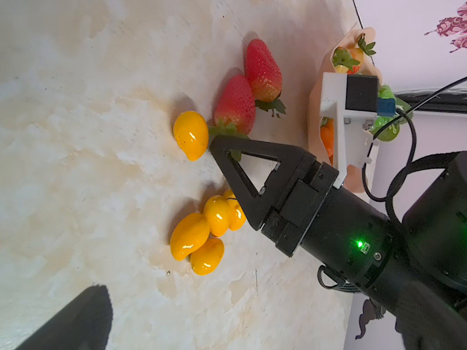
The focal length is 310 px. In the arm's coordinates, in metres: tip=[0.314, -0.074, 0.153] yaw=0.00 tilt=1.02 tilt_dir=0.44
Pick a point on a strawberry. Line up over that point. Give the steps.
Strawberry: at (233, 111)
Where the gripper would land: (47, 213)
Gap right in the picture ≈ 0.140 m
Gap up in the picture ≈ 0.051 m
Picture right, in the arm's axes = (cos(yaw), sin(yaw)) = (cos(0.00), sin(0.00)) = (1.000, 0.000)
Picture up, in the arm's axes = (-sin(yaw), cos(yaw)) = (0.000, 1.000)
Move = gap right × picture right + gap up × picture up = 0.140 × (1.000, 0.000) + 0.051 × (0.000, 1.000) = (0.140, 0.051) m
Target = tip + move = (0.314, -0.074) + (0.140, 0.051) = (0.454, -0.023) m
Distance to move = √(0.140² + 0.051²) = 0.149 m
Already lined up (within 0.02 m)? 0.149 ≥ 0.02, so no
